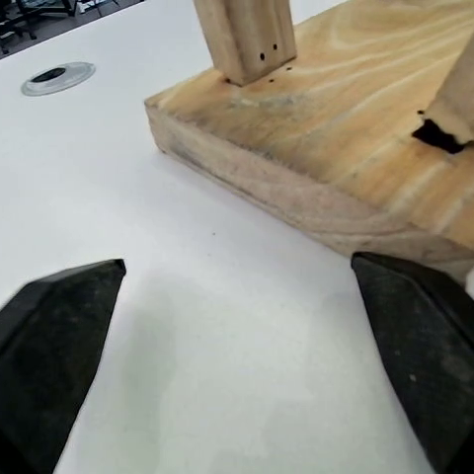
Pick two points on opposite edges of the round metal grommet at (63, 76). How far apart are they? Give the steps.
True size: about 6.6 cm
Endpoints: (22, 91), (94, 66)
Apparent size = sqrt((94 - 22)^2 + (91 - 66)^2) = 76 px
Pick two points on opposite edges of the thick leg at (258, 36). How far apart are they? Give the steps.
True size: about 4.3 cm
Endpoints: (207, 44), (292, 32)
Apparent size = sqrt((292 - 207)^2 + (44 - 32)^2) = 86 px
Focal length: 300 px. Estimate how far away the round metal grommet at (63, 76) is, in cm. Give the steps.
Distance = focal length * true size / apparent size = 300 * 6.6 / 76 = 26.1 cm
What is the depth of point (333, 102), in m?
0.121
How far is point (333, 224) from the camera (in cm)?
10.3
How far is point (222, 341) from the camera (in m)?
0.099
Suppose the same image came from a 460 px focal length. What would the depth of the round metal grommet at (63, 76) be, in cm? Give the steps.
Distance = focal length * true size / apparent size = 460 * 6.6 / 76 = 39.9 cm
